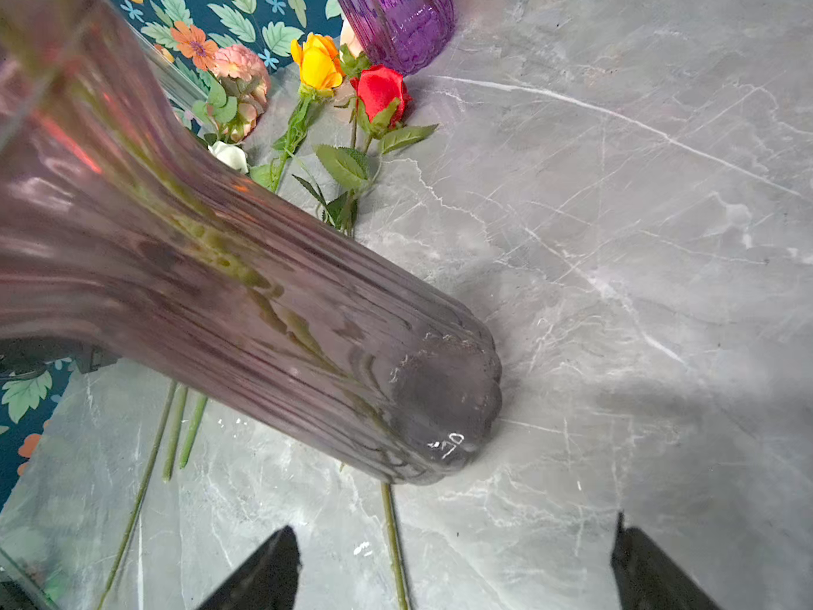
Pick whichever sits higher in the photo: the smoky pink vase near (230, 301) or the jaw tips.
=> The smoky pink vase near (230, 301).
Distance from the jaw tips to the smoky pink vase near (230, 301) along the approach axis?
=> Roughly 5cm.
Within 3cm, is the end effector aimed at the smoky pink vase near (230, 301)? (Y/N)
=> N
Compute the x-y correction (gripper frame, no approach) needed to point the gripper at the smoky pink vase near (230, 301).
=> 6cm left, 4cm up.
